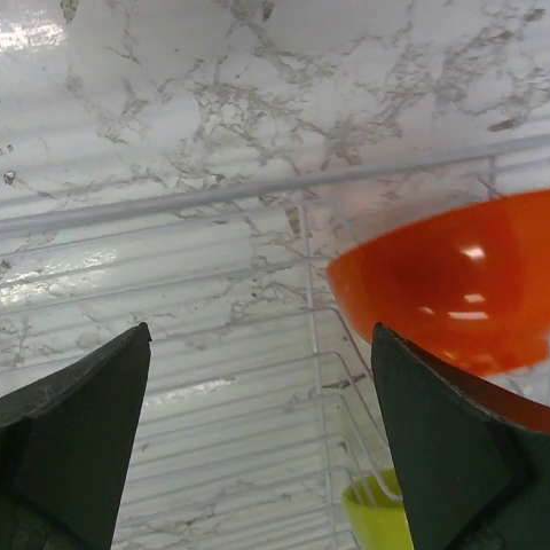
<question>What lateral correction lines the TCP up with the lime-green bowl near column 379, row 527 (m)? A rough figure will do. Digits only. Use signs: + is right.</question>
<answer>0.07</answer>
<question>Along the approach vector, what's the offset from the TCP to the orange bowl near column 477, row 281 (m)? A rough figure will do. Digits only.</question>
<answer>0.02</answer>
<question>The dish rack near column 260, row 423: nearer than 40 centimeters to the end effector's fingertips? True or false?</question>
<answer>true</answer>
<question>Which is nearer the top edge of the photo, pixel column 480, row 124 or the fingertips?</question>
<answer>pixel column 480, row 124</answer>
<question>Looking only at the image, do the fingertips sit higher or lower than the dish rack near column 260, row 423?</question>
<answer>higher</answer>
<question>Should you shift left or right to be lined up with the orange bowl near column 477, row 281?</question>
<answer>right</answer>
